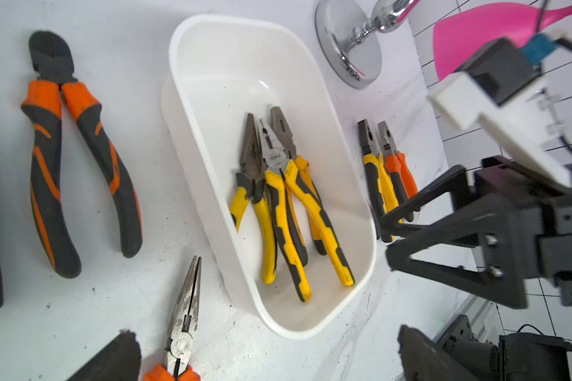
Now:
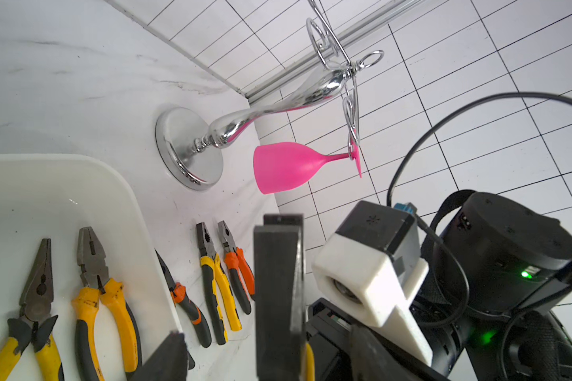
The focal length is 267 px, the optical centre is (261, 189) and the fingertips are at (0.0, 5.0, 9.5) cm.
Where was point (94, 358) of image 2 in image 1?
[294, 218]
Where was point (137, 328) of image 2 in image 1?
[321, 204]
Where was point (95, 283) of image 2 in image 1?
[288, 157]
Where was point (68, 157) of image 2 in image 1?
[269, 26]
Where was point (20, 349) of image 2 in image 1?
[248, 196]
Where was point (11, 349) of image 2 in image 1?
[242, 195]
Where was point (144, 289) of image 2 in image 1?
[329, 168]
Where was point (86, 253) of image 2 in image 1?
[278, 130]
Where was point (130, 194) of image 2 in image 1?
[317, 70]
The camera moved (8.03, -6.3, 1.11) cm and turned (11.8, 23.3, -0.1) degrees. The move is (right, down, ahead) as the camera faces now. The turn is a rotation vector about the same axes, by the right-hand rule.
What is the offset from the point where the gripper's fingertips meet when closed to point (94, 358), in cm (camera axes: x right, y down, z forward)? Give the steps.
In image 1: (294, 218)
Lens distortion: small
Corrected for the turn = (294, 218) rotated by (-11.8, -23.3, 0.1) degrees = (182, 279)
Disparity in x = 182 − 94 = 88 px
Pixels from centre = 182 − 261 = -79 px
Depth = (focal length × move right − pixels from centre × move ahead) / disparity = (267 × 8.03 − (-79) × 1.11) / 88 = (2144.01 − (-87.69)) / 88 = 2231.7 / 88 = 25.4 cm
Right of the camera ≈ -16.1 cm
Down from the camera ≈ 15.1 cm
From the fingertips = (right, down, depth) − fingertips = (-16.1, 15.1, 25.4) − (0.0, 5.0, 9.5) = (-16.1, 10.1, 15.9) cm
Would the fingertips close on that exact spot? no
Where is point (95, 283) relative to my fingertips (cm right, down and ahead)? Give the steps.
In image 1: (288, 157)
Lens distortion: small
Corrected for the turn = (288, 157) rotated by (-11.8, -23.3, 0.1) degrees = (176, 213)
Disparity in x = 176 − 95 = 81 px
Pixels from centre = 176 − 261 = -85 px
Depth = (focal length × move right − pixels from centre × move ahead) / disparity = (267 × 8.03 − (-85) × 1.11) / 81 = (2144.01 − (-94.35)) / 81 = 2238.36 / 81 = 27.6 cm
Right of the camera ≈ -17.3 cm
Down from the camera ≈ 9.1 cm
From the fingertips = (right, down, depth) − fingertips = (-17.3, 9.1, 27.6) − (0.0, 5.0, 9.5) = (-17.3, 4.1, 18.1) cm
Would the fingertips close on that exact spot? no
